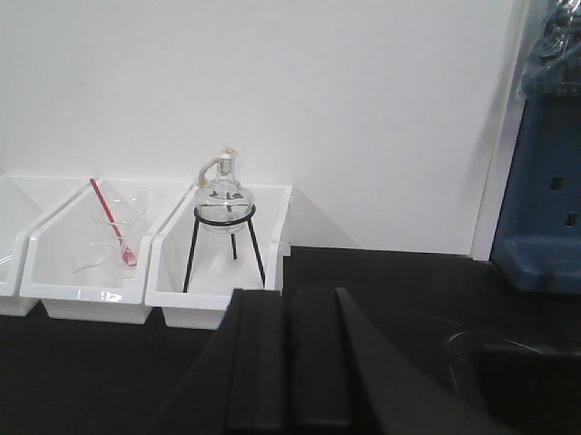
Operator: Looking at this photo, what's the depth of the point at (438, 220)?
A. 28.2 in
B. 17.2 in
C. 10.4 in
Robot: A. 28.2 in
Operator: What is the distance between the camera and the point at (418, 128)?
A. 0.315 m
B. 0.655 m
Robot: B. 0.655 m
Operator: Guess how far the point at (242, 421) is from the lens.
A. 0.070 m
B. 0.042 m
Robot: A. 0.070 m
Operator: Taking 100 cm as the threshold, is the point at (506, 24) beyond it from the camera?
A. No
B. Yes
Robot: A. No
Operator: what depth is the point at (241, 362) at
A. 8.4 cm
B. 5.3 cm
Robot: A. 8.4 cm
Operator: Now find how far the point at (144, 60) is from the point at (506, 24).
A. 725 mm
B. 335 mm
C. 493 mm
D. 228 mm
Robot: C. 493 mm
